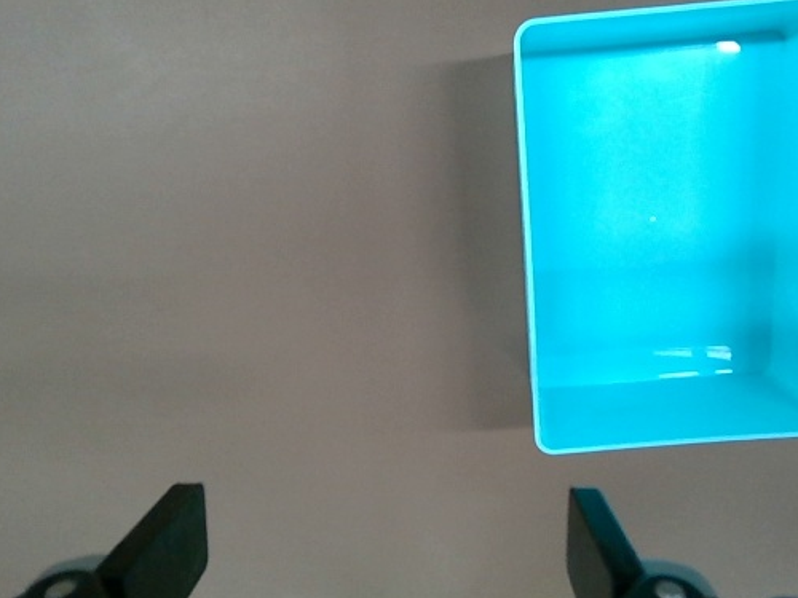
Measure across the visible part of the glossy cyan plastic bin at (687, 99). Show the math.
Actual size ~ 31.9 cm
Opposite edges: (695, 6), (720, 440)
Apparent size = sqrt((720 - 695)**2 + (440 - 6)**2) = 435 px
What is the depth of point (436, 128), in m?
0.524
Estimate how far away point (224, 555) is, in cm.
62.8
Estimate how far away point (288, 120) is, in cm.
52.6
